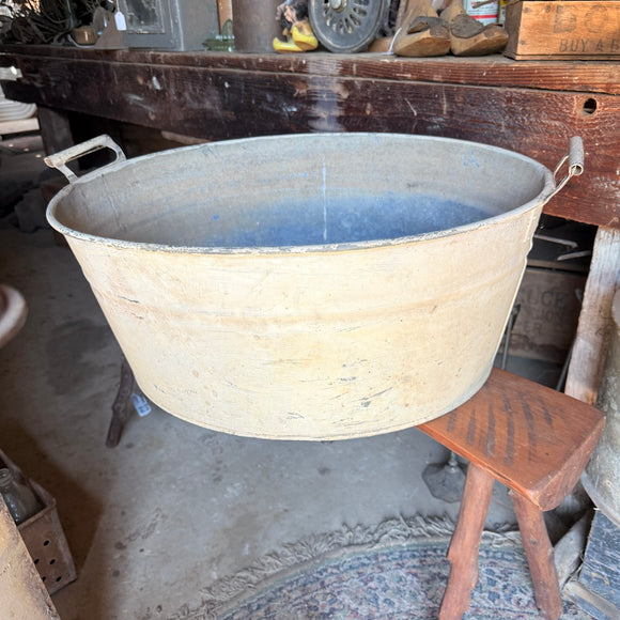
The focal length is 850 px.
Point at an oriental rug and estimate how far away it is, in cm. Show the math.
Position in the image: (376, 578)
Endpoints: (174, 617), (585, 614)
Size in pixels = sqrt((585 - 174)^2 + (617 - 614)^2) = 411 px
True size: about 78.2 cm
Depth = focal length * true size / size in pixels = 850 * 78.2 / 411 = 161.7 cm
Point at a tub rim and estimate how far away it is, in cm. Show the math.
Position in the image: (303, 247)
Endpoints: (46, 217), (555, 187)
Size in pixels = sqrt((555 - 46)^2 + (217 - 187)^2) = 510 px
True size: about 64.1 cm
Depth = focal length * true size / size in pixels = 850 * 64.1 / 510 = 106.8 cm
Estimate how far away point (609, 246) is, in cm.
144.5
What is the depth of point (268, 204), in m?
1.57
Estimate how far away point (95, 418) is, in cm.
212.2
